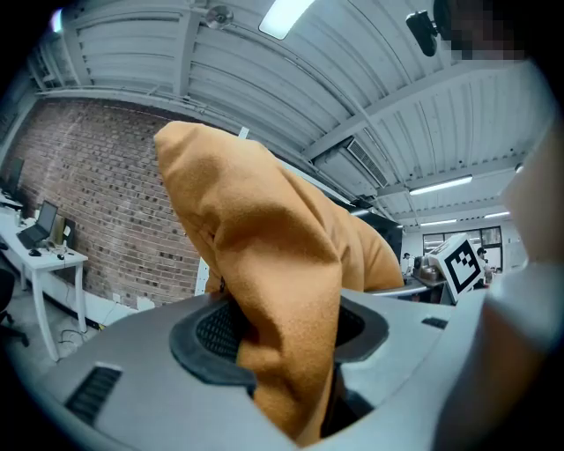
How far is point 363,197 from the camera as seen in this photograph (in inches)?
109.30

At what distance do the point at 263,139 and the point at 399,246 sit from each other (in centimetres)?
217.7

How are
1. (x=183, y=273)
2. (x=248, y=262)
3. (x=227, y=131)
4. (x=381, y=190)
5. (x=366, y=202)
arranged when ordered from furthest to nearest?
(x=381, y=190) > (x=227, y=131) > (x=366, y=202) > (x=183, y=273) > (x=248, y=262)

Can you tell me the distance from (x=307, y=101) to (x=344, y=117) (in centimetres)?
51.5

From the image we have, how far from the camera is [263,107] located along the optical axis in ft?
4.646

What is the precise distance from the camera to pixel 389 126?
125.8 centimetres

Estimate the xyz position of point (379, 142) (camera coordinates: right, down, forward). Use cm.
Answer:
(147.1, -121.9, 154.8)

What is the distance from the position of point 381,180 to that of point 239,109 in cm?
257.3

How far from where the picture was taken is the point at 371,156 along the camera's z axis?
1.892m

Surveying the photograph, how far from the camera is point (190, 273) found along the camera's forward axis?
1087 mm

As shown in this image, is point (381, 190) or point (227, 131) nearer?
point (227, 131)

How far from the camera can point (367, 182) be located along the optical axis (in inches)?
83.49

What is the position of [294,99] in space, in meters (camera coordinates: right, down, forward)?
(0.162, -1.496, 1.265)

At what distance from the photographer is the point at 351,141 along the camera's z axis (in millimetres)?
1480

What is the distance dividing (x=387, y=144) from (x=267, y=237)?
2.524 metres

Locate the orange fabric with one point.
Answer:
(274, 292)

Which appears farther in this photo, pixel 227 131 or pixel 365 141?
pixel 365 141

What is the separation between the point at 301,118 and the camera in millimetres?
1519
